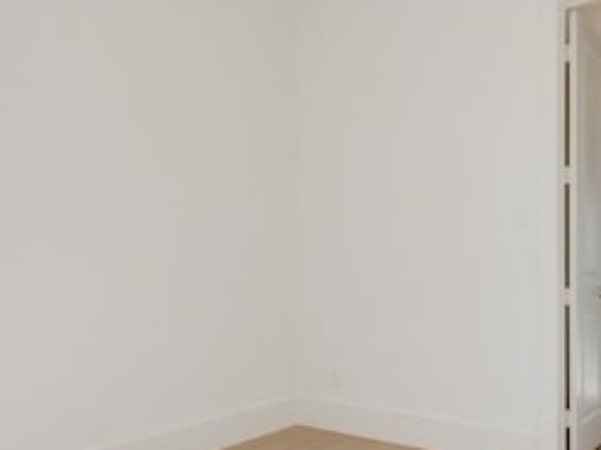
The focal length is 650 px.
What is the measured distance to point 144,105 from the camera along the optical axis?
358 centimetres

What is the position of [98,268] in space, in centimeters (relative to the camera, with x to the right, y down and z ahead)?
(-101, 23, 331)

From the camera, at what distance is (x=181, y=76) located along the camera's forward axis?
380 centimetres

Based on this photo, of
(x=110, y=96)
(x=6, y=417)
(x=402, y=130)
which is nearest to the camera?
(x=6, y=417)

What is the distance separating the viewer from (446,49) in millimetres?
3910

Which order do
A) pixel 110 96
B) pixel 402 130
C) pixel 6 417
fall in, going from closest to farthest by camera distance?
pixel 6 417, pixel 110 96, pixel 402 130

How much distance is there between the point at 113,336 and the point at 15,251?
67 centimetres

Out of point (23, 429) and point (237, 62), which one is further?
point (237, 62)

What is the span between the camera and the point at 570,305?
11.3 feet

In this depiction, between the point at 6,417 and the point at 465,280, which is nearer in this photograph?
the point at 6,417

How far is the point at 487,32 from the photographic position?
3.74 m

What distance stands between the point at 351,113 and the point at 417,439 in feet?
7.01

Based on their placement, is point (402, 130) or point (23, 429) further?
point (402, 130)

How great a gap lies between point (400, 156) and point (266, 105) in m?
0.98

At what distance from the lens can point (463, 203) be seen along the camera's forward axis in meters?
3.79

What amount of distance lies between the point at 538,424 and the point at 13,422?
263 centimetres

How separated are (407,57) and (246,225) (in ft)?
4.78

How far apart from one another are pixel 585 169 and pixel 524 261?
66 centimetres

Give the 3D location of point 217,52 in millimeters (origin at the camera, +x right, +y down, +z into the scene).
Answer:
(-495, -1041, 4047)

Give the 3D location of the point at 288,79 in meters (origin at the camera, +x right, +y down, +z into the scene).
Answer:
(-0.07, -1.00, 4.60)

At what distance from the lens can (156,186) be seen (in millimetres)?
3632

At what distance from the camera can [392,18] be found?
416 centimetres

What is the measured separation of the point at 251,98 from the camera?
4.29 m
